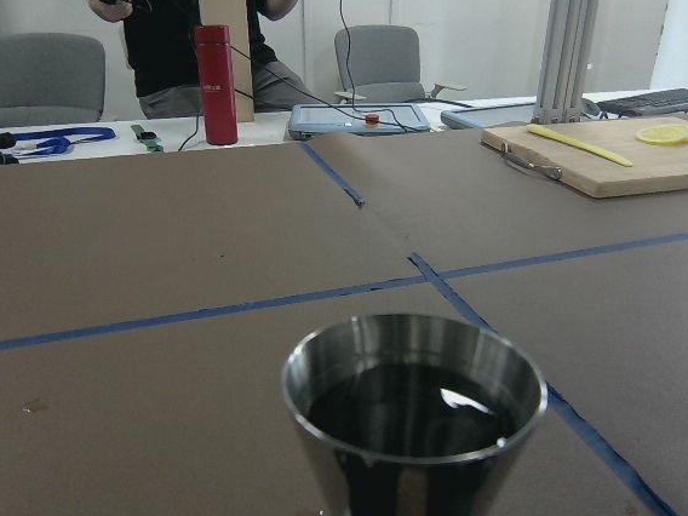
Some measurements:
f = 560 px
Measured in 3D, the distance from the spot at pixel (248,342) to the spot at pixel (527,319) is 17.9cm.
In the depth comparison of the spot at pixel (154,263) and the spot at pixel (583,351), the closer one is the spot at pixel (583,351).
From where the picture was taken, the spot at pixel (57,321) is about 36.3cm away.
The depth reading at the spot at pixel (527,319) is 36.6cm.
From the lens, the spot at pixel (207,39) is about 104.4cm away.
